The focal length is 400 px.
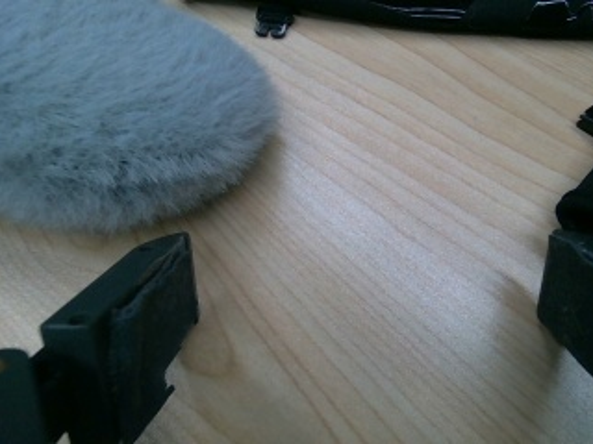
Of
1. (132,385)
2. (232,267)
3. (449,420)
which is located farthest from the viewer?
(232,267)

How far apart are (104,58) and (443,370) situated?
0.113 metres

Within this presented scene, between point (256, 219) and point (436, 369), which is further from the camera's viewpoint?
point (256, 219)

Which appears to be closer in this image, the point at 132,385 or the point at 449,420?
the point at 132,385

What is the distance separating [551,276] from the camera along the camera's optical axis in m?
0.080

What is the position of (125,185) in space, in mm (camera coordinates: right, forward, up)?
(-39, 97, 8)

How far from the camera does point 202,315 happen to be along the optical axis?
102mm

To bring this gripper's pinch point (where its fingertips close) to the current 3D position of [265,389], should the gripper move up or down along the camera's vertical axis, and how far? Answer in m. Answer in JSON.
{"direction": "down", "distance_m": 0.032}

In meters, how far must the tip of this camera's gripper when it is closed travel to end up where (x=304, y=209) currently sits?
0.019

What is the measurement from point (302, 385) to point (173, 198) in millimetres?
55

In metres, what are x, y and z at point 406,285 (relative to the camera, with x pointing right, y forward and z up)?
(0.028, 0.101, -0.016)

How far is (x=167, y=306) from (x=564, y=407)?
0.088 metres

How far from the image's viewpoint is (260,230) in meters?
0.112

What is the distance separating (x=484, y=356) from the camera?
0.092m

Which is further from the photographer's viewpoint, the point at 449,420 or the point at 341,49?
the point at 341,49

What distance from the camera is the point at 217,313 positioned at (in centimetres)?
10.2

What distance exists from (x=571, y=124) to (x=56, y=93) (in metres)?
0.146

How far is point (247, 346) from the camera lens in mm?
98

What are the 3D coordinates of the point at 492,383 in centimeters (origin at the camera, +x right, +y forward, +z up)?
(4.5, 8.9, -3.7)

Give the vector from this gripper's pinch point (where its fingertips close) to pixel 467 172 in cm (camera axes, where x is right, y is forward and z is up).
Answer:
(3.2, 0.4, 2.1)

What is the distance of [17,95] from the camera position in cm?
9.8

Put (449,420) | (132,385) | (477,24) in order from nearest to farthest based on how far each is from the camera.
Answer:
(132,385) < (449,420) < (477,24)

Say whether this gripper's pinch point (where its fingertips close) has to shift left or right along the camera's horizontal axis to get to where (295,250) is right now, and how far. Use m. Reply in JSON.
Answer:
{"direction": "left", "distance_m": 0.019}

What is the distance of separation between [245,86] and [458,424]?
0.093 meters

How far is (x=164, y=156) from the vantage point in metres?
0.098

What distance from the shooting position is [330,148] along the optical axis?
0.405 feet
